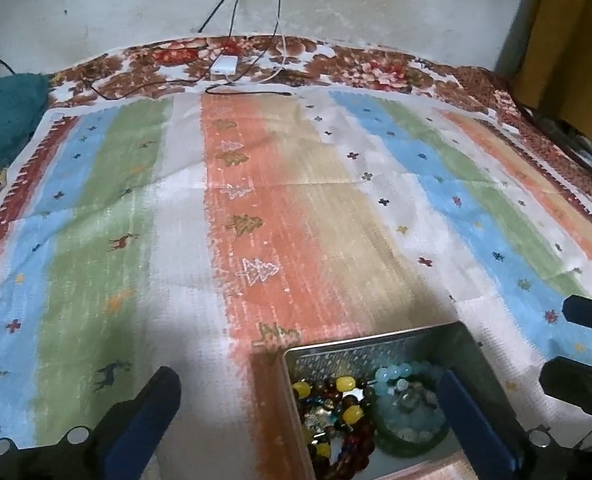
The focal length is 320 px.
**Question:** Kindly provide the distance between the surface at column 419, row 298 and the surface at column 201, row 476. Use m. Round it.
**Answer:** approx. 0.26 m

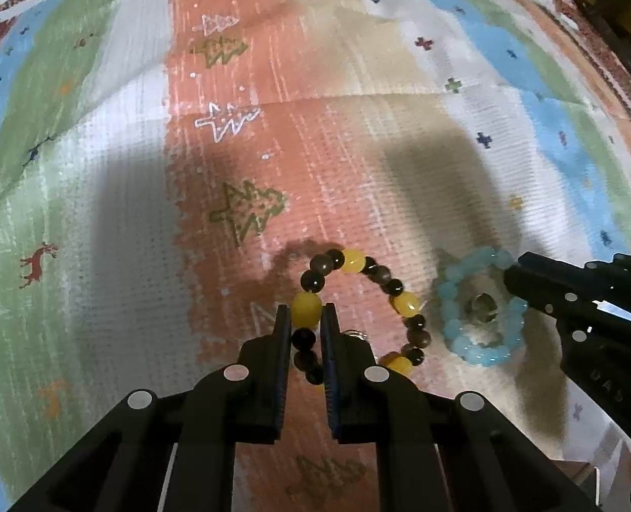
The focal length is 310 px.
**Question:** Kindly provide the distance between the surface at column 58, row 360 and the surface at column 266, row 101. Use m. Round it.
**Answer:** approx. 0.21 m

